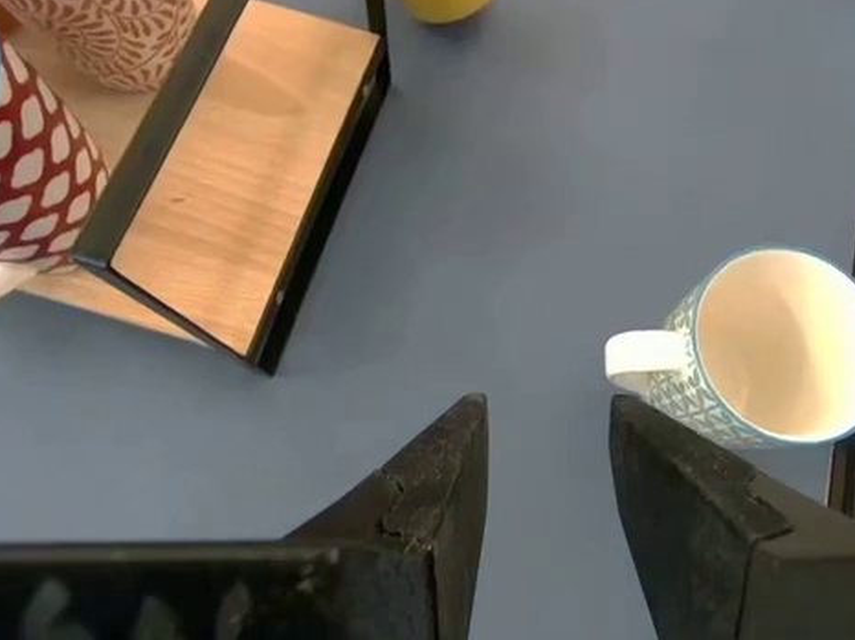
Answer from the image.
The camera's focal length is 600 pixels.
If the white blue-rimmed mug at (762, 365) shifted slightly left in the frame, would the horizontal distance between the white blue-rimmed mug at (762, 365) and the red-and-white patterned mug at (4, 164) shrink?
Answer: yes
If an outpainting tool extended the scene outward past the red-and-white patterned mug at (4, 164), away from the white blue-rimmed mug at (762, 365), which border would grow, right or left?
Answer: left
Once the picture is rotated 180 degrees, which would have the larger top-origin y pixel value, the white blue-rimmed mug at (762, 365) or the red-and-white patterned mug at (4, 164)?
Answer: the red-and-white patterned mug
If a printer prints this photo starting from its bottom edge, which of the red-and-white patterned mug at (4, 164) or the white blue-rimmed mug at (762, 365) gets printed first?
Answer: the white blue-rimmed mug
